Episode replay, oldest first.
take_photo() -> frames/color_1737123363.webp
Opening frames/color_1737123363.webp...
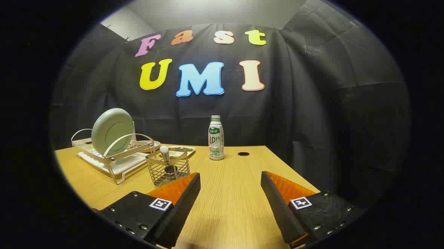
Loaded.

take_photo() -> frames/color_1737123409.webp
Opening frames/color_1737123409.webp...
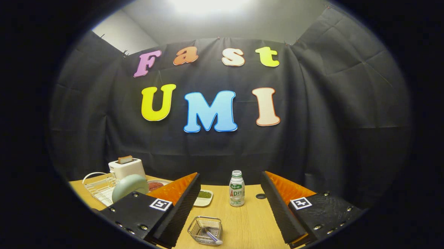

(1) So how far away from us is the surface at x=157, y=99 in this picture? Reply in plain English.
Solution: The surface at x=157, y=99 lies at roughly 81.1 centimeters from the camera.
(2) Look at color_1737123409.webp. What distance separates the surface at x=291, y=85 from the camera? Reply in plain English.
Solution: The surface at x=291, y=85 appears at a camera distance of 76.4 centimeters.
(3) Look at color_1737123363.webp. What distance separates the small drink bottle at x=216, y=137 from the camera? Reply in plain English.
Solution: Along the camera's viewing axis, the small drink bottle at x=216, y=137 is 47.1 centimeters out.
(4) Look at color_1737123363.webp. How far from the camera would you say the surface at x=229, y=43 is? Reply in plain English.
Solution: Seen from the camera, the surface at x=229, y=43 lies at a depth of 81.9 centimeters.
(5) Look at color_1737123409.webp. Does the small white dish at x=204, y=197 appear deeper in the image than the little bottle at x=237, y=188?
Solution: Yes
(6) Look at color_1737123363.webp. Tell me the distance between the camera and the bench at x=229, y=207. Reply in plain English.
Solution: The range from the camera to the bench at x=229, y=207 is 17.8 centimeters.
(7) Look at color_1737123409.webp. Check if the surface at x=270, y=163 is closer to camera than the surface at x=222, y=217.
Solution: No
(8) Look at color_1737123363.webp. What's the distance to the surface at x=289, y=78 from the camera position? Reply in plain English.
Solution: The depth of the surface at x=289, y=78 is 75.8 centimeters.
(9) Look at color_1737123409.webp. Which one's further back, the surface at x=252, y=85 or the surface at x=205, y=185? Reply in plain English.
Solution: For the surface at x=252, y=85 versus the surface at x=205, y=185, the deeper object is the surface at x=252, y=85.
